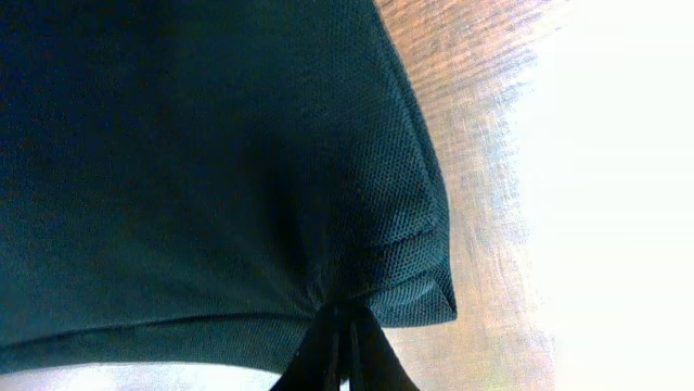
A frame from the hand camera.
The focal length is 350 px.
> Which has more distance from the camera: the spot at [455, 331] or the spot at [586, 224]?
the spot at [455, 331]
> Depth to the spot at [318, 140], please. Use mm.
94 millimetres
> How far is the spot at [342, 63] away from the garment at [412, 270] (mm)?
58 millimetres
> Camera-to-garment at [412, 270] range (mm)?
98 millimetres
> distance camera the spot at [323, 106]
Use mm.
89 millimetres
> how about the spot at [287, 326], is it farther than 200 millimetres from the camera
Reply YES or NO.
NO
